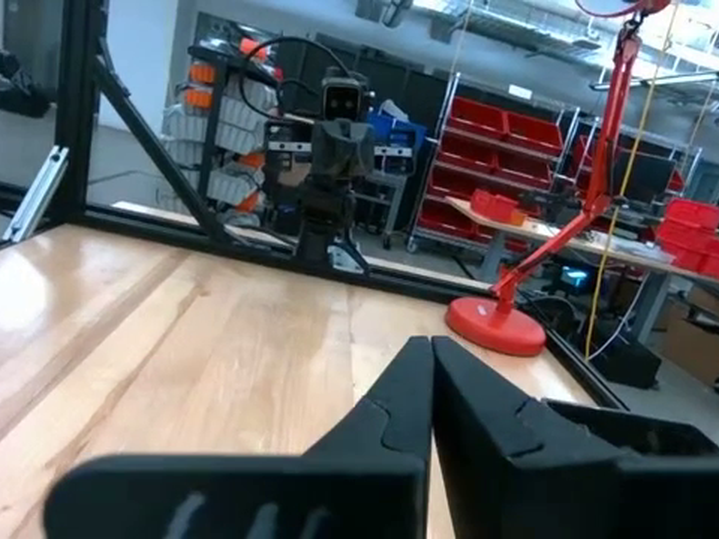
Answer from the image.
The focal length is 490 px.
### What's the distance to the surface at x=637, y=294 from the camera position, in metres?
Roughly 3.351 m from the viewpoint.

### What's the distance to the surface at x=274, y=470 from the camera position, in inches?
About 1.4 in.

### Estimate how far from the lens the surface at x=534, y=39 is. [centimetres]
Looks like 498.2 cm.

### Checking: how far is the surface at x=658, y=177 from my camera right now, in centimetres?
Maybe 359.5 cm.

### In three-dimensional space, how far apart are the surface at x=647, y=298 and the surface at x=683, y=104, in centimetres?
294.8 cm or so.

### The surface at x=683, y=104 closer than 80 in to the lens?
no

